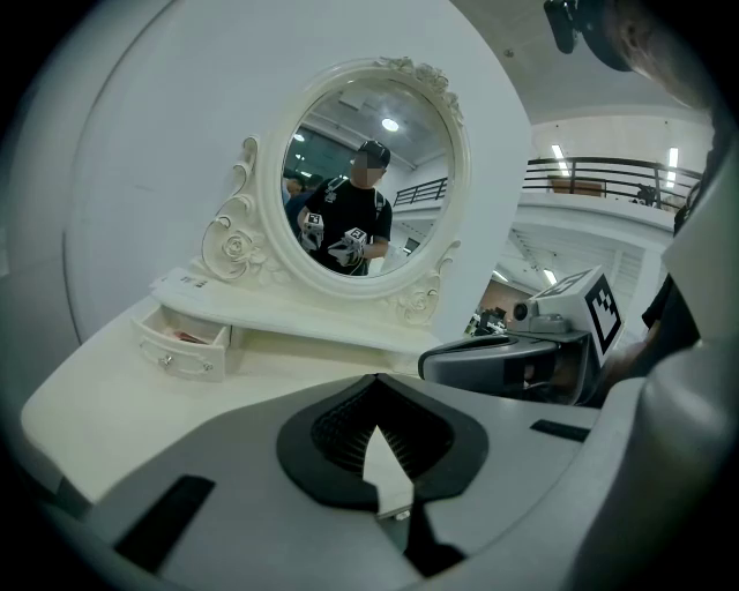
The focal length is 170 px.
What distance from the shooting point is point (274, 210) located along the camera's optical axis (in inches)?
12.37

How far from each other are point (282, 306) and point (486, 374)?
0.394 m

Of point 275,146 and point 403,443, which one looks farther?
point 275,146

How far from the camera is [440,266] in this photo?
0.515 m

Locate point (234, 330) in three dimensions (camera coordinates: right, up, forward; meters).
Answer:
(-0.264, -0.072, 0.284)

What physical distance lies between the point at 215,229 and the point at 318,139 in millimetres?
4002

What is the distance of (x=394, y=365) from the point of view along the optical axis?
18.10 inches

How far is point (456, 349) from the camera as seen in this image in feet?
0.433

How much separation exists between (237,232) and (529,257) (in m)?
4.792

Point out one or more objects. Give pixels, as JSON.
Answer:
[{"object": "drawer", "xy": [186, 343]}]

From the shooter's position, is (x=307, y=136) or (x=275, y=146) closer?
(x=275, y=146)

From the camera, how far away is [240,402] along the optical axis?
0.685ft

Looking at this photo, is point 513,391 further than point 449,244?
No

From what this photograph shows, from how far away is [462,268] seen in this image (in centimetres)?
57.7

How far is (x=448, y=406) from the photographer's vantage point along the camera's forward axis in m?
0.065

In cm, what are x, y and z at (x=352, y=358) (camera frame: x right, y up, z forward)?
(-5.0, -17.4, 44.9)

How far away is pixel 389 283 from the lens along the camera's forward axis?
18.82 inches

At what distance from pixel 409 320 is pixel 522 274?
15.254 ft
